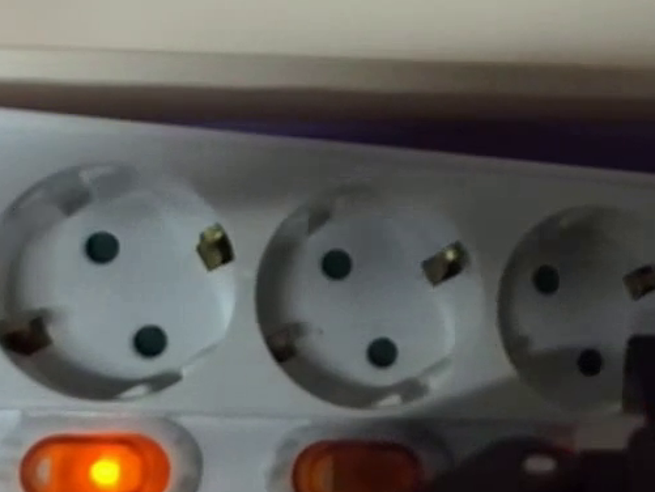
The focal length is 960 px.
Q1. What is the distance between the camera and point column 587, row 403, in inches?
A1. 6.7 inches.

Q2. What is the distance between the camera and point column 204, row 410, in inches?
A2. 6.4 inches.

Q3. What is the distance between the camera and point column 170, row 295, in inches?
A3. 6.7 inches.

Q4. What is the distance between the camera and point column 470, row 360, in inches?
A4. 6.5 inches.

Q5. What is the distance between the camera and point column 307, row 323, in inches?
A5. 6.7 inches.

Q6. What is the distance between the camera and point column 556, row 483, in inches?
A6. 4.4 inches.

